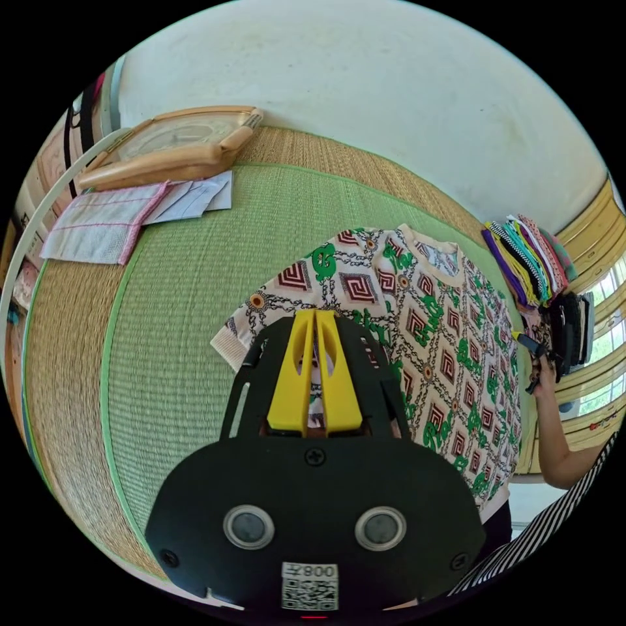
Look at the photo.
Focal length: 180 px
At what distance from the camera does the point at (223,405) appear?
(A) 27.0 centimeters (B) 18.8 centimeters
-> B
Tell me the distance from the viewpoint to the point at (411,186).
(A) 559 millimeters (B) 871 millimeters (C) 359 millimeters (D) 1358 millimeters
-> A
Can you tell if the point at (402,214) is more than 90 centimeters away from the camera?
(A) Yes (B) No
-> B
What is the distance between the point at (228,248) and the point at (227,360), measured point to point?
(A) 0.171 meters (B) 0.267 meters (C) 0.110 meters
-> A
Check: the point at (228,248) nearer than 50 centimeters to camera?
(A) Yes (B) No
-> A
